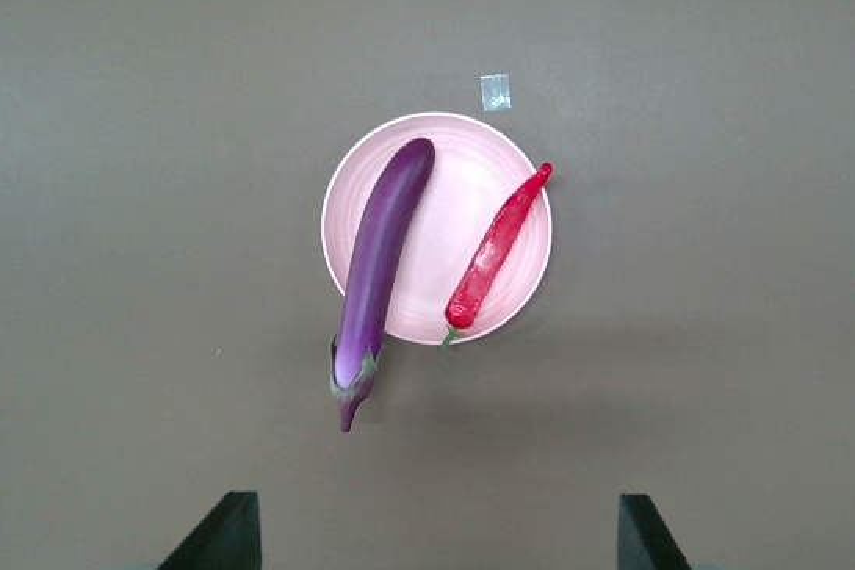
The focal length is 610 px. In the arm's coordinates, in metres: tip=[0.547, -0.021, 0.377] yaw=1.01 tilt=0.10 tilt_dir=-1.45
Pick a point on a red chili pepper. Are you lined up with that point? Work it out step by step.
Red chili pepper: at (497, 243)
Where the gripper would land: (499, 287)
Offset right in the picture ≈ -0.001 m
Offset up in the picture ≈ 0.039 m
Picture right, in the arm's axes = (cos(yaw), sin(yaw)) = (cos(1.01), sin(1.01)) = (0.532, 0.847)
Picture up, in the arm's axes = (-sin(yaw), cos(yaw)) = (-0.847, 0.532)
Move = offset right * picture right + offset up * picture up = -0.001 * (0.532, 0.847) + 0.039 * (-0.847, 0.532) = (-0.034, 0.020) m
Goal = tip + move = (0.547, -0.021) + (-0.034, 0.020) = (0.513, -0.001) m
Distance to move = sqrt((-0.034)^2 + 0.020^2) = 0.039 m
Lined up (within 0.02 m)? 0.039 >= 0.02, so no
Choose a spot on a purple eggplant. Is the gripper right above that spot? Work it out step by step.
Purple eggplant: at (389, 212)
Where the gripper would land: (499, 287)
Offset right in the picture ≈ -0.086 m
Offset up in the picture ≈ 0.068 m
Picture right, in the arm's axes = (cos(yaw), sin(yaw)) = (cos(1.01), sin(1.01)) = (0.532, 0.847)
Picture up, in the arm's axes = (-sin(yaw), cos(yaw)) = (-0.847, 0.532)
Move = offset right * picture right + offset up * picture up = -0.086 * (0.532, 0.847) + 0.068 * (-0.847, 0.532) = (-0.103, -0.037) m
Goal = tip + move = (0.547, -0.021) + (-0.103, -0.037) = (0.444, -0.058) m
Distance to move = sqrt((-0.103)^2 + (-0.037)^2) = 0.109 m
Lined up (within 0.02 m)? 0.109 >= 0.02, so no
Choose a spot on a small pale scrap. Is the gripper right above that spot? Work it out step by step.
Small pale scrap: at (497, 97)
Where the gripper would land: (499, 287)
Offset right in the picture ≈ 0.000 m
Offset up in the picture ≈ 0.161 m
Picture right, in the arm's axes = (cos(yaw), sin(yaw)) = (cos(1.01), sin(1.01)) = (0.532, 0.847)
Picture up, in the arm's axes = (-sin(yaw), cos(yaw)) = (-0.847, 0.532)
Move = offset right * picture right + offset up * picture up = 0.000 * (0.532, 0.847) + 0.161 * (-0.847, 0.532) = (-0.136, 0.086) m
Goal = tip + move = (0.547, -0.021) + (-0.136, 0.086) = (0.411, 0.065) m
Distance to move = sqrt((-0.136)^2 + 0.086^2) = 0.161 m
Lined up (within 0.02 m)? 0.161 >= 0.02, so no
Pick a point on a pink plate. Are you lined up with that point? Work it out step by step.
Pink plate: at (479, 169)
Where the gripper would land: (499, 287)
Offset right in the picture ≈ -0.015 m
Offset up in the picture ≈ 0.101 m
Picture right, in the arm's axes = (cos(yaw), sin(yaw)) = (cos(1.01), sin(1.01)) = (0.532, 0.847)
Picture up, in the arm's axes = (-sin(yaw), cos(yaw)) = (-0.847, 0.532)
Move = offset right * picture right + offset up * picture up = -0.015 * (0.532, 0.847) + 0.101 * (-0.847, 0.532) = (-0.094, 0.041) m
Goal = tip + move = (0.547, -0.021) + (-0.094, 0.041) = (0.453, 0.020) m
Distance to move = sqrt((-0.094)^2 + 0.041^2) = 0.103 m
Lined up (within 0.02 m)? 0.103 >= 0.02, so no
